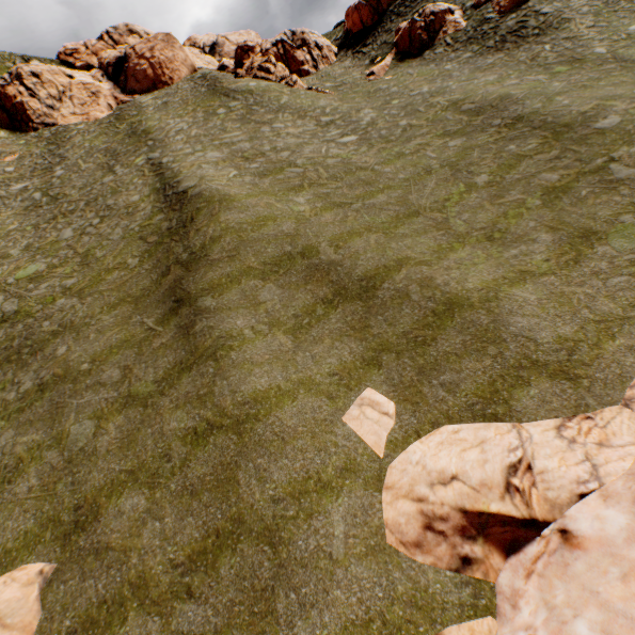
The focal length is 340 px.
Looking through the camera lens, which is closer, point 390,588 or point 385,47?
point 390,588

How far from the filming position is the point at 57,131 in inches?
1441

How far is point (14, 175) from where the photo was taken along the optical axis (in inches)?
1230

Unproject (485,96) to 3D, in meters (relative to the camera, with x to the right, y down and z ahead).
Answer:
(11.38, -14.96, 23.54)

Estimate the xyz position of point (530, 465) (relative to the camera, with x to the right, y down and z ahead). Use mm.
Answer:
(4957, 3451, 7807)

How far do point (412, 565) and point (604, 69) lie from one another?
29468mm

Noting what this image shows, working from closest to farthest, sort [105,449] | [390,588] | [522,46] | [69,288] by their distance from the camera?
[390,588]
[105,449]
[69,288]
[522,46]

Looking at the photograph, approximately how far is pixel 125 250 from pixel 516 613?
2268 cm

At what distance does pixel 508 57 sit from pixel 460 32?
784cm

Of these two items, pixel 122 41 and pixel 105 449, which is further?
pixel 122 41

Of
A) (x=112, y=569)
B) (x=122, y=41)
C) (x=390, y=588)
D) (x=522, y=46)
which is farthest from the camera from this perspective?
(x=122, y=41)

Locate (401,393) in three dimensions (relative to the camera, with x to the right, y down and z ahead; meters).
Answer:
(2.67, 2.41, 10.72)

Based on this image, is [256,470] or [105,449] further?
[105,449]

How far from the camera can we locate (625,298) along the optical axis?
10650 mm

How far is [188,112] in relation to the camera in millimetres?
32608

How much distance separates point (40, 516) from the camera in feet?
35.4

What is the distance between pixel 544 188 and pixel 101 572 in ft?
70.2

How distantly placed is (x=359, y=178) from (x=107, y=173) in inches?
817

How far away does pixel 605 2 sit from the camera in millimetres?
26401

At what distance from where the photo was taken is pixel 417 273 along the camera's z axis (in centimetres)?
1352

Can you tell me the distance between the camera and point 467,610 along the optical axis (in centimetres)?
688

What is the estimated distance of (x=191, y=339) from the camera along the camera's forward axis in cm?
1366

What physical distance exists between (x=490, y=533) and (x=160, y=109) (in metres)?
42.3
